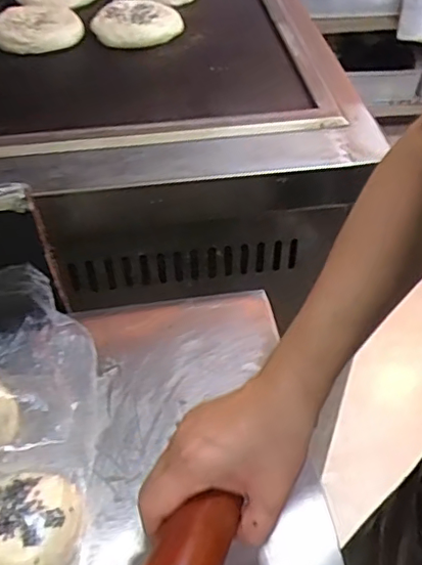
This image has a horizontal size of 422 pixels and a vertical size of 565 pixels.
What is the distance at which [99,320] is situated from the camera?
0.570 metres

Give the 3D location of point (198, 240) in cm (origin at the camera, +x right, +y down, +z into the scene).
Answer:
(-1.4, -4.8, 67.4)

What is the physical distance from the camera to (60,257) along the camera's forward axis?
659mm

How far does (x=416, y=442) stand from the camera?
1478 mm

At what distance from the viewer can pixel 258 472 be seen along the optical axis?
1.150ft

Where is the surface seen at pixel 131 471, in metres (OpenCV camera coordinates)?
(-0.064, 0.153, 0.468)

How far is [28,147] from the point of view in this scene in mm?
669

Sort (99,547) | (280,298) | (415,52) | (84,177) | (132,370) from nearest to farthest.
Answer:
(99,547) < (132,370) < (84,177) < (280,298) < (415,52)

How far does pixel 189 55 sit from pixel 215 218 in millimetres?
298

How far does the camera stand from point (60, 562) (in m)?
0.404

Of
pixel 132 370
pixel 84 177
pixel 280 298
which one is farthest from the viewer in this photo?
pixel 280 298

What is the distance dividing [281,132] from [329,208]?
10.2 centimetres

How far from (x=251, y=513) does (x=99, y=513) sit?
0.149 meters

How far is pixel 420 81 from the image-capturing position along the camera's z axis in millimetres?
2185

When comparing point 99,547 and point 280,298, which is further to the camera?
point 280,298

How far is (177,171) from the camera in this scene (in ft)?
2.030

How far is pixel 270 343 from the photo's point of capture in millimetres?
552

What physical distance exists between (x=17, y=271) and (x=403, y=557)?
414mm

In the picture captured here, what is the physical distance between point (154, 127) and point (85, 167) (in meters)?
0.096

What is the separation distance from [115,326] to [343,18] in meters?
1.774

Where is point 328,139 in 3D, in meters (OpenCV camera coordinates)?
(0.131, -0.158, 0.657)

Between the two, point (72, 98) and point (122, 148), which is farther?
point (72, 98)

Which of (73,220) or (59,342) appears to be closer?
(59,342)
